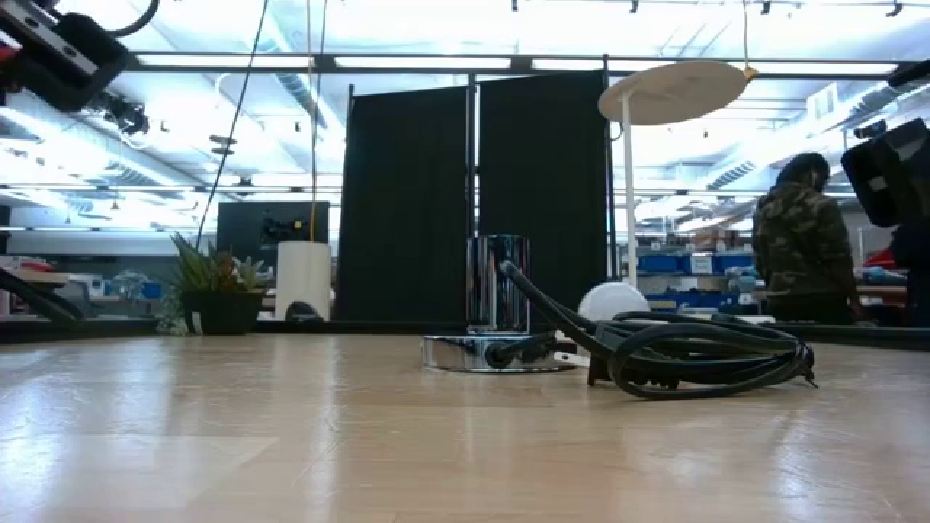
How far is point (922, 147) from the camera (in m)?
0.275
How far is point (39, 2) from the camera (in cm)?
31.4
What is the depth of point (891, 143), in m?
0.305
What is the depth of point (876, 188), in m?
0.332
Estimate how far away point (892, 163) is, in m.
0.310
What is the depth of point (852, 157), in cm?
33.6
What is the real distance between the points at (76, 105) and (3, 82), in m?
0.376
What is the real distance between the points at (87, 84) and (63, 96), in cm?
1.7
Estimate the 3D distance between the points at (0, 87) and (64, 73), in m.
0.353
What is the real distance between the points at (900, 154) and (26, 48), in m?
0.524
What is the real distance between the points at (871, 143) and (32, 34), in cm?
53.7
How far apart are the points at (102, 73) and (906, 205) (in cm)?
52.4
